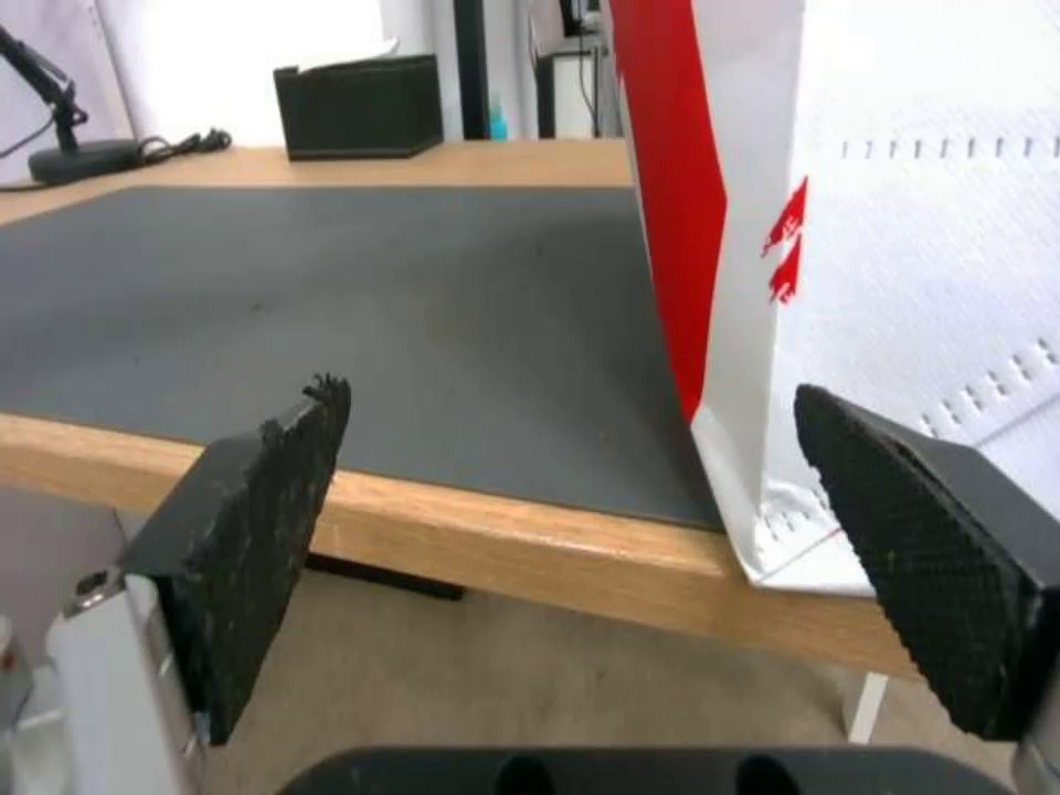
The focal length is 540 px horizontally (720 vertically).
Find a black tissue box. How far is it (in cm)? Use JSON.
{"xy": [366, 108], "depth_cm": 75.2}
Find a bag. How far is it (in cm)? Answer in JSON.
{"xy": [845, 158], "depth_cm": 17.1}
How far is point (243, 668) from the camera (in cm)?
8.5
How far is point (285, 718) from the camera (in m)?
1.077
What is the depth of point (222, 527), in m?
0.082
